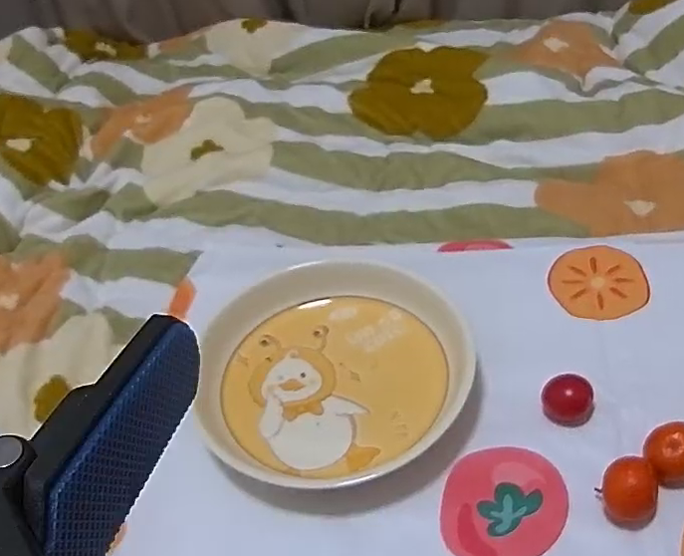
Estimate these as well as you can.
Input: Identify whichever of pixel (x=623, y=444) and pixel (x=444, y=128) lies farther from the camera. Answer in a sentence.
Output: Seen from the camera, of pixel (x=623, y=444) and pixel (x=444, y=128) the further one is pixel (x=444, y=128).
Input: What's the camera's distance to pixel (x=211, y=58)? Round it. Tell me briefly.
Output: The picture puts pixel (x=211, y=58) at a depth of 137 cm.
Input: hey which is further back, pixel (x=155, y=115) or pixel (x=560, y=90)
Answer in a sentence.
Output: Of pixel (x=155, y=115) and pixel (x=560, y=90), the camera is farther from pixel (x=155, y=115).
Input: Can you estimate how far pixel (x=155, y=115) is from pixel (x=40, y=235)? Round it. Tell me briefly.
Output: From pixel (x=40, y=235) to pixel (x=155, y=115) it is 34 cm.
